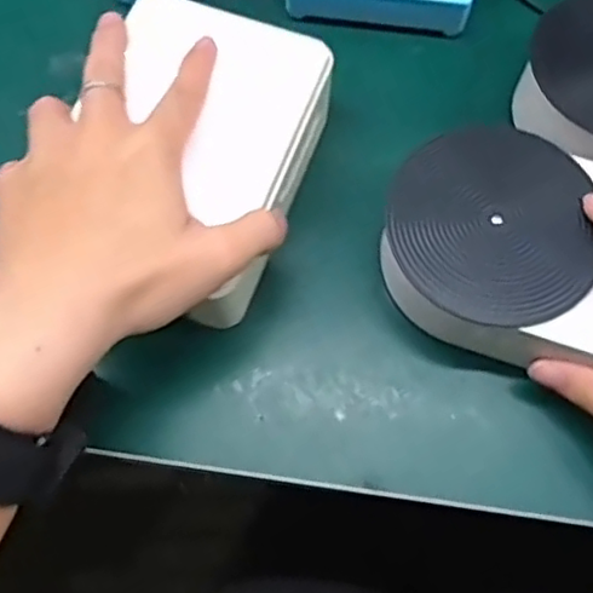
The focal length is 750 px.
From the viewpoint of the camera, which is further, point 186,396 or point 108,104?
point 186,396

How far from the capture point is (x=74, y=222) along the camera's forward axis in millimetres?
280

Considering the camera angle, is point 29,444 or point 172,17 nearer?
point 29,444

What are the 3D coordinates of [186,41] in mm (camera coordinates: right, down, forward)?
(-51, -120, 347)

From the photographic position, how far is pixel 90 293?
268mm

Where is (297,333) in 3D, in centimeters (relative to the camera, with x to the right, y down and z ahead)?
(0.0, 1.8, 36.5)

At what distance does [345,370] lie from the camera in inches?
14.05

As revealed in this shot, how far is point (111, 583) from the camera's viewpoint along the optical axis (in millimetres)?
950

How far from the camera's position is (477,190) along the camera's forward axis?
1.103 ft

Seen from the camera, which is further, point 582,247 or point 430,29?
point 430,29

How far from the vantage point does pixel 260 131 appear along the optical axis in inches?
13.43

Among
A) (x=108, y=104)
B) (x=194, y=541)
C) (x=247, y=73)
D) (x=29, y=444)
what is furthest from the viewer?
(x=194, y=541)

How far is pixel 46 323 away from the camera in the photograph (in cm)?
26.2

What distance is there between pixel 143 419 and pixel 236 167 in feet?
0.405

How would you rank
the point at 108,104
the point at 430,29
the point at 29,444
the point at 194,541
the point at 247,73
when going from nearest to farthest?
the point at 29,444 → the point at 108,104 → the point at 247,73 → the point at 430,29 → the point at 194,541

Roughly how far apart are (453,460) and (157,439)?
136mm

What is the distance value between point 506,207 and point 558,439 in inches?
4.28

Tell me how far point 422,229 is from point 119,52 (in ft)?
0.528

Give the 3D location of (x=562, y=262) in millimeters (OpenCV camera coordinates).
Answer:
(115, -15, 322)

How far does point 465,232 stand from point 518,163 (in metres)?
0.043

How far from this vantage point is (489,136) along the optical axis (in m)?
0.350

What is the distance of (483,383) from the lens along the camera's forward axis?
1.151 feet

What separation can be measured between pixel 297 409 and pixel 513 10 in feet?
0.856
